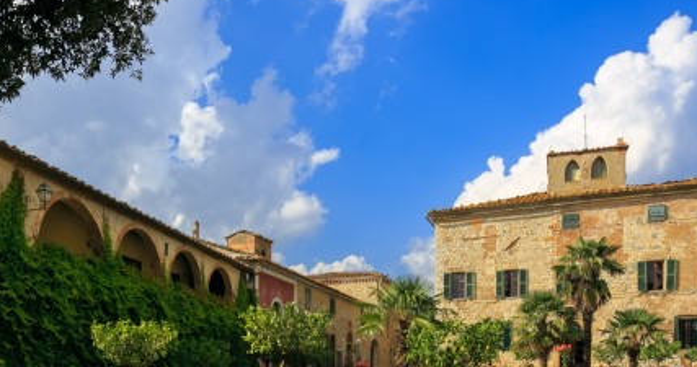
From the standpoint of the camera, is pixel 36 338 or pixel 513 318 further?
pixel 513 318

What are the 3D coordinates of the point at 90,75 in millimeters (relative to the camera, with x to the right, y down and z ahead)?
(-2685, -1119, 7965)

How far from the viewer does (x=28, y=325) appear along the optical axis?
14.3 m

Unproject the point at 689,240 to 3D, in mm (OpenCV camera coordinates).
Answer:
(15143, 2565, 34934)

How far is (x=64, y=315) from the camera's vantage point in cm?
1539

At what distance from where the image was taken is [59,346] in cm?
1516

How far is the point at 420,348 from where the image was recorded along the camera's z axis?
38.8 feet

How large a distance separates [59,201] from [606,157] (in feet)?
101

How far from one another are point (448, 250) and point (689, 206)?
1139cm

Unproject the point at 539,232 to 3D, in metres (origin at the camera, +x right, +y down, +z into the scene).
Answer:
(9.26, 2.40, 37.88)

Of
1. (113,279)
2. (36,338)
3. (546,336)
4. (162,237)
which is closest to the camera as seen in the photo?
(36,338)

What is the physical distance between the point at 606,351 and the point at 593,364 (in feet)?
15.1

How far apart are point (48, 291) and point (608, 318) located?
27966 millimetres

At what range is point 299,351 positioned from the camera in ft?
43.1

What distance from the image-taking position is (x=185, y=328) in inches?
852

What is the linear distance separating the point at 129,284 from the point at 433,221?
24024mm

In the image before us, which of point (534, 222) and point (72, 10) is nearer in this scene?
point (72, 10)

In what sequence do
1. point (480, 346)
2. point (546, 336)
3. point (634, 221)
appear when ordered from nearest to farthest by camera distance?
1. point (480, 346)
2. point (546, 336)
3. point (634, 221)

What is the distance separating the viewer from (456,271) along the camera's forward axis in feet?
129

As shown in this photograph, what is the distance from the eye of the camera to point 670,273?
1373 inches

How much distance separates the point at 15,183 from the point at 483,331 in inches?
374

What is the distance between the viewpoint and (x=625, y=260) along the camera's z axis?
118 feet
